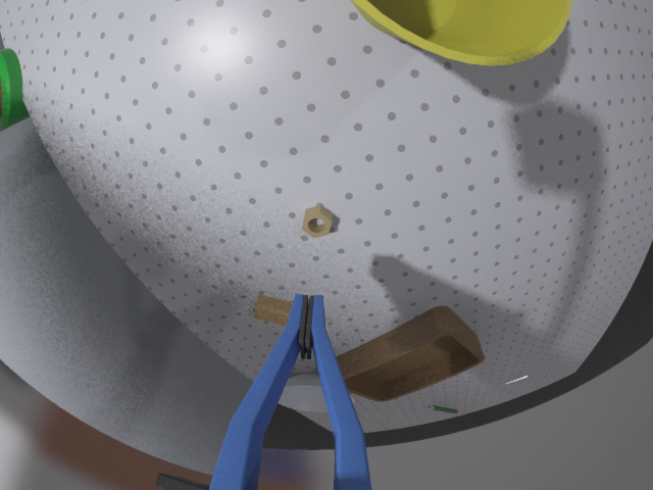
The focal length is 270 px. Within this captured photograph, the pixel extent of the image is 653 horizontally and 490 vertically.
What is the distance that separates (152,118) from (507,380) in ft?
2.078

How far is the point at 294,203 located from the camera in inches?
7.45

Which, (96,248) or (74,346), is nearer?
(74,346)

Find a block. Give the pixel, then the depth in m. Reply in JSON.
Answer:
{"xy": [272, 309], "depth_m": 0.245}

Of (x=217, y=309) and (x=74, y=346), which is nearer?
(x=217, y=309)

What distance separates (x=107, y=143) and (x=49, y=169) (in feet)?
1.301

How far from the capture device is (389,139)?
158 millimetres

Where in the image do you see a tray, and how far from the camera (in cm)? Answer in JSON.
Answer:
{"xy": [414, 363], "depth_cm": 32.3}

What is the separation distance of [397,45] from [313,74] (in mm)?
52

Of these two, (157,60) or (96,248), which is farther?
(96,248)

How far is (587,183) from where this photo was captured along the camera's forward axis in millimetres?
157

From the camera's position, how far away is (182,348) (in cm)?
55.9

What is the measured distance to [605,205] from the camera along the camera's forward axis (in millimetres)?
167

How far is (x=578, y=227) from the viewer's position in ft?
0.607

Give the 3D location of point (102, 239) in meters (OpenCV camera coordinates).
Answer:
(-0.462, -0.012, 0.427)

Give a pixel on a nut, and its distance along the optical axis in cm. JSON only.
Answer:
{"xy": [316, 228], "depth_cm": 19.6}

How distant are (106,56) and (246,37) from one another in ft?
0.367

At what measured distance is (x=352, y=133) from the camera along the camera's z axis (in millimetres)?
157

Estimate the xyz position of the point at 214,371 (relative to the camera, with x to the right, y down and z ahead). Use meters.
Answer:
(-0.301, 0.339, 0.634)

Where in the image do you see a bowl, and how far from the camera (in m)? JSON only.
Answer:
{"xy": [305, 395], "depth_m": 0.382}

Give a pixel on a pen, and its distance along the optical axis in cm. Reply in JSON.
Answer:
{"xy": [444, 408], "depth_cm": 45.5}

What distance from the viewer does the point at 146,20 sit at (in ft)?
0.343
